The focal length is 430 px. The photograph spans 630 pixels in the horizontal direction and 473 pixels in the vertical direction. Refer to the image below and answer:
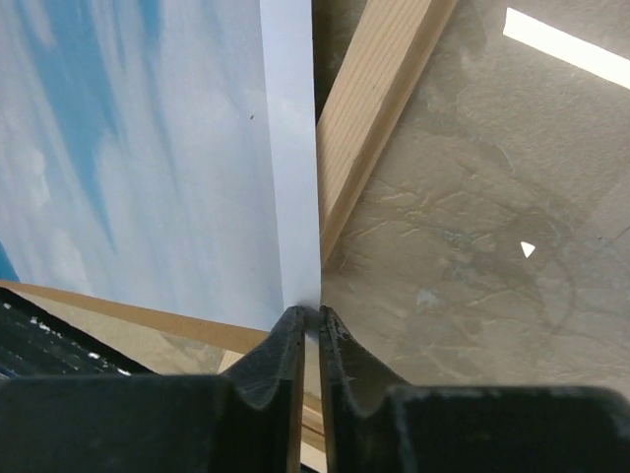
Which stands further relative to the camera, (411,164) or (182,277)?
(182,277)

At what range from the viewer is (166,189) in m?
0.161

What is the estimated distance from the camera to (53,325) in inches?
9.46

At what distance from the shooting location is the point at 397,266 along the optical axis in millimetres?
159

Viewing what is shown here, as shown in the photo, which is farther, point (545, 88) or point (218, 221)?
point (218, 221)

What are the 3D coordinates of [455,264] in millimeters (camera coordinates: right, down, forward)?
(50, 10, 152)

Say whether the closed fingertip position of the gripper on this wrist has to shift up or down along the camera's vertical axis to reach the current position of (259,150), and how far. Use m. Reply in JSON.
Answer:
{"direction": "up", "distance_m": 0.056}

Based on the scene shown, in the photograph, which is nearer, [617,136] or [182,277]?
[617,136]

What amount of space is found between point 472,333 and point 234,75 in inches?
4.95

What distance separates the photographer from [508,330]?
0.518ft

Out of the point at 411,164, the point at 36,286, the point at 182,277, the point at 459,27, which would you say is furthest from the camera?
the point at 36,286

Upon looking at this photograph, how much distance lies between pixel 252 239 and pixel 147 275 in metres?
0.059

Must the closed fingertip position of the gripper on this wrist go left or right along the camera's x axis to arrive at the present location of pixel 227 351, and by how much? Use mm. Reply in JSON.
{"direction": "left", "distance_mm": 37}

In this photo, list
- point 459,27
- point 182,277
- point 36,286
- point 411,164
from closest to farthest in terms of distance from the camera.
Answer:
point 459,27 → point 411,164 → point 182,277 → point 36,286

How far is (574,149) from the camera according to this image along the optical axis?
125mm

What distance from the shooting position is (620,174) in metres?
0.125

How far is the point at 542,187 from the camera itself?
0.435 ft

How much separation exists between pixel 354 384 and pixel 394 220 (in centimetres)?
8.3

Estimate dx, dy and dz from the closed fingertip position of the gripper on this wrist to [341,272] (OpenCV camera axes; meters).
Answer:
(0.011, -0.014, 0.019)

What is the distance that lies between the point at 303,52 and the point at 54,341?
224 millimetres

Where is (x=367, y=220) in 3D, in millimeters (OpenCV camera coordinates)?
(19, -6, 154)

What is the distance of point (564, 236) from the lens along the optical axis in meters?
0.137

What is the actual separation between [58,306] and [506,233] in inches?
8.62

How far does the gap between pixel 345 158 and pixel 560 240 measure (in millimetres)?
77

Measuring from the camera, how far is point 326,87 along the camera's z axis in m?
0.137

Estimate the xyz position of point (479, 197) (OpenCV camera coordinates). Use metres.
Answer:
(0.054, -0.013, 0.139)

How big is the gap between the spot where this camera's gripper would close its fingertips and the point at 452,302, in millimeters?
54
